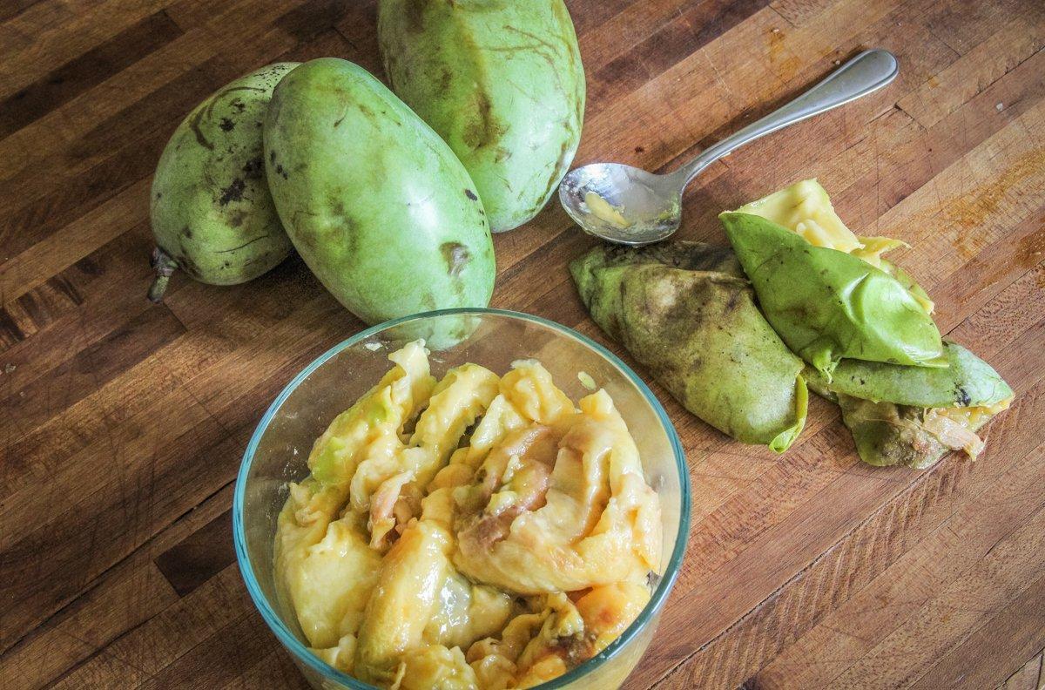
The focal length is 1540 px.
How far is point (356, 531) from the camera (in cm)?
51.0
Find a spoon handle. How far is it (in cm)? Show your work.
Position in the image: (806, 104)
Opposite edges: (673, 176), (894, 57)
Apparent size = √((894 - 673)² + (176 - 57)²) = 251 px
Actual size ≈ 10.9 cm
Distance from the camera = focal length × actual size / apparent size = 1540 × 10.9 / 251 = 66.9 cm
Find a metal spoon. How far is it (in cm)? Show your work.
Position in the image: (659, 197)
Opposite edges: (578, 221), (894, 62)
Apparent size = √((894 - 578)² + (221 - 62)²) = 354 px
Actual size ≈ 14.9 cm
Distance from the camera = focal length × actual size / apparent size = 1540 × 14.9 / 354 = 64.8 cm
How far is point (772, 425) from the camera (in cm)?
57.6
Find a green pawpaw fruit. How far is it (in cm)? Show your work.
Position in the image: (373, 195)
Opposite edges: (287, 74), (455, 307)
Apparent size = √((455 - 287)² + (307 - 74)²) = 287 px
Actual size ≈ 10.3 cm
Distance from the camera = focal length × actual size / apparent size = 1540 × 10.3 / 287 = 55.3 cm
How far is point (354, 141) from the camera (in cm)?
54.8
